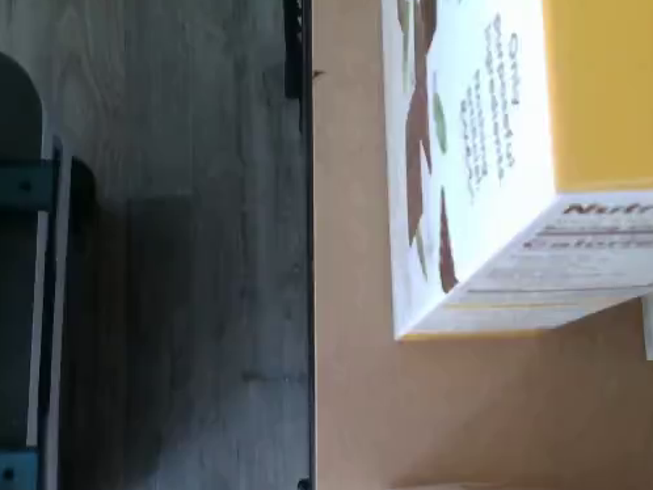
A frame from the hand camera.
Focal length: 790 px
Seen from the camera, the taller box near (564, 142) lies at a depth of 9.7 cm.
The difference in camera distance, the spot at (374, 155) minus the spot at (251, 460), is -66.8 cm.
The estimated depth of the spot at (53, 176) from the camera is 67.7 cm.
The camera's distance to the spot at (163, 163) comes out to 105.2 cm.
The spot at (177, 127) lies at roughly 106.3 cm from the camera.
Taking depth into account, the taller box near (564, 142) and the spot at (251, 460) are 92.5 cm apart.
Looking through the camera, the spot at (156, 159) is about 105.3 cm away.
